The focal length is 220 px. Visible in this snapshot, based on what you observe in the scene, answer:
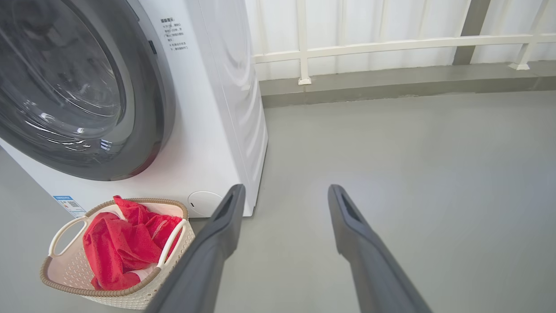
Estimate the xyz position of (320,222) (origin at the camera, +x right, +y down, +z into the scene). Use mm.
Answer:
(107, 166, 552)

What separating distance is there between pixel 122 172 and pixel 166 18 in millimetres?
317

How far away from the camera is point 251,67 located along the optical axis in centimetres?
63.7

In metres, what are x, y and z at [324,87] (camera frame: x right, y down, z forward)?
(0.224, -0.331, 1.060)

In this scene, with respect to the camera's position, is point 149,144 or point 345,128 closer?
point 149,144

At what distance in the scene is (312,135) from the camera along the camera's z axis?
34.53 inches

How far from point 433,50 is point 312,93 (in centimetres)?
66.8

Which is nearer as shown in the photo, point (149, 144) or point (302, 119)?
point (149, 144)

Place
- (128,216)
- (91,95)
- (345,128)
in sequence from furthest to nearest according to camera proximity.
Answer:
(345,128)
(128,216)
(91,95)

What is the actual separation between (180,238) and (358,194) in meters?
0.456

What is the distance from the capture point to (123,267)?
1.385 ft

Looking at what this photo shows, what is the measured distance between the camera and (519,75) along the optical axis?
0.927 meters

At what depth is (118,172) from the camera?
45.5cm

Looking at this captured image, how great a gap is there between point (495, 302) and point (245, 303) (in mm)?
444

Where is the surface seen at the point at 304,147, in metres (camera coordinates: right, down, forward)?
(0.099, -0.032, 0.821)

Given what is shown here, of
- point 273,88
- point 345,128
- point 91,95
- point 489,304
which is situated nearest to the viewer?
point 489,304

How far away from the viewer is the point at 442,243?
18.04 inches

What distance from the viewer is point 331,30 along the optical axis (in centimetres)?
100.4

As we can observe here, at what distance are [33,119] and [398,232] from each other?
825 mm

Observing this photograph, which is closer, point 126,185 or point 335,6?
point 126,185

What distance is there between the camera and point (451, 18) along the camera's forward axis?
950mm

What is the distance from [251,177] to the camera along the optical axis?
594mm

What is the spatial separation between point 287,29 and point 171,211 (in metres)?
0.898
